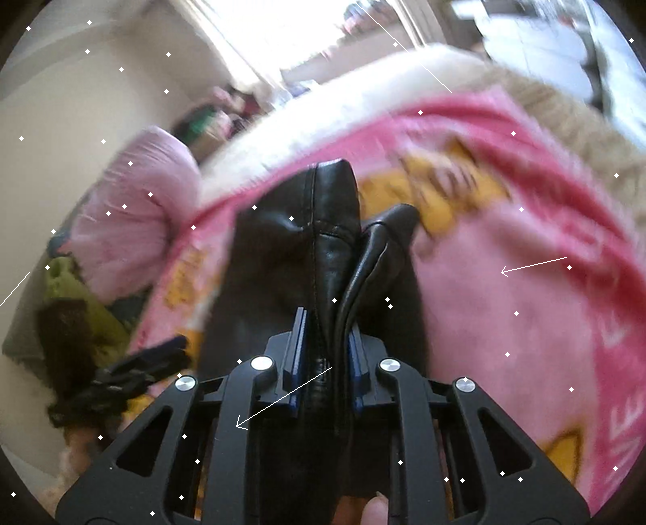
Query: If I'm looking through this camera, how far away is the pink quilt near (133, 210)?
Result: Approx. 63.4 cm.
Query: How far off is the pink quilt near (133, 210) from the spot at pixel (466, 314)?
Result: Approx. 89.1 cm.
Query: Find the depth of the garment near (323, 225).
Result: Approx. 14.4 cm.
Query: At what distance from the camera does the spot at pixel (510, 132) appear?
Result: Approx. 25.0 cm.
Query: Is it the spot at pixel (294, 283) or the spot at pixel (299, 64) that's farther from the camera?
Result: The spot at pixel (299, 64).
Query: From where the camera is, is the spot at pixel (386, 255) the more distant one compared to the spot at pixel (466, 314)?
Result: Nope.
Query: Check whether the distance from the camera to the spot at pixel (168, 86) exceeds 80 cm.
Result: Yep.
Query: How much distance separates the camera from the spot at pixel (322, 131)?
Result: Approx. 69.1 cm.
